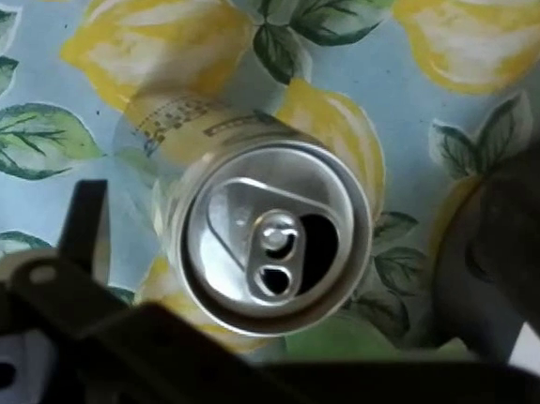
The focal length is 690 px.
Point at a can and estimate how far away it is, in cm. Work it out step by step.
Pixel: (250, 200)
Edges: (164, 253), (321, 144)
Size in the image = sqrt((321 - 164)**2 + (253 - 144)**2) = 191 px
True size ~ 5.1 cm
Distance from the camera = focal length * true size / size in the image = 690 * 5.1 / 191 = 18.4 cm
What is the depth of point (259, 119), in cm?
20.2
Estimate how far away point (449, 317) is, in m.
0.355
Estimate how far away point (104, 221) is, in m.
0.141
